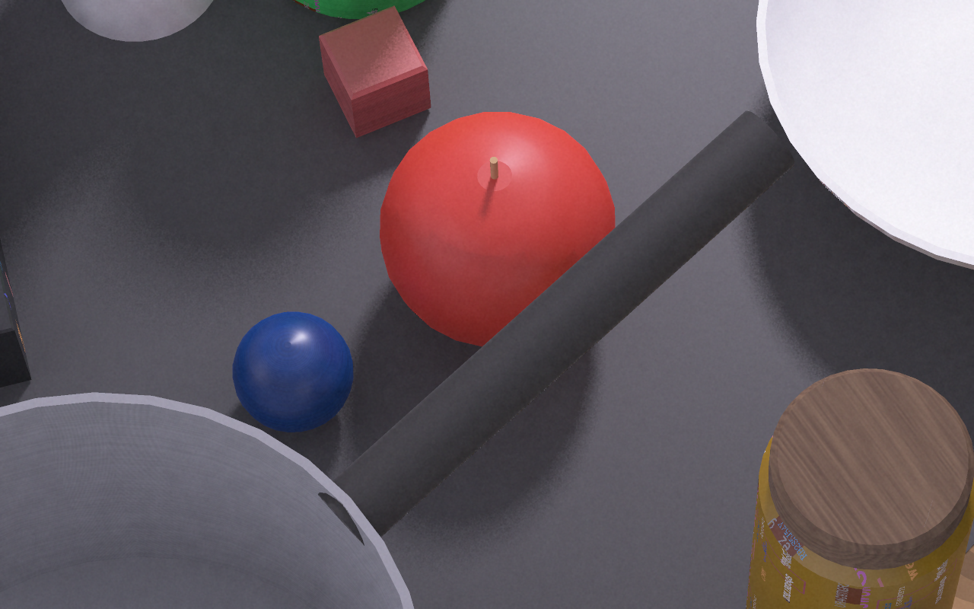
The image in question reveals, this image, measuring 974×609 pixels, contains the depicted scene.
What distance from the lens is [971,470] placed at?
3.127 feet

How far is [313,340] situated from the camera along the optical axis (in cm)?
109.6

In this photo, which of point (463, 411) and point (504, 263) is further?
point (504, 263)

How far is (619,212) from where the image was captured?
1157 millimetres

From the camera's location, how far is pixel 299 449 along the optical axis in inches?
44.10

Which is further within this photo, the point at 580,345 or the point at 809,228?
the point at 809,228

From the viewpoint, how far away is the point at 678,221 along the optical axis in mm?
999

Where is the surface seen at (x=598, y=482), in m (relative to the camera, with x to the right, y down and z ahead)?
(0.037, 0.058, 1.111)

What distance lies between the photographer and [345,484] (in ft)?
3.244

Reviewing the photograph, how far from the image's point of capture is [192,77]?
3.896 ft

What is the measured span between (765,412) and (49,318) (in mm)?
244

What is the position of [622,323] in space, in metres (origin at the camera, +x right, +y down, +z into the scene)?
(0.046, 0.007, 1.138)

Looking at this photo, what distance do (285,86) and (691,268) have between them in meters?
0.159

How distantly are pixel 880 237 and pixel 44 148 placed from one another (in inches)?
11.46

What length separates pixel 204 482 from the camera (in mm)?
1041

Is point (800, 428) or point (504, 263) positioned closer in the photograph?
point (800, 428)

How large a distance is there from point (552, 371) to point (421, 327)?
5.88 inches
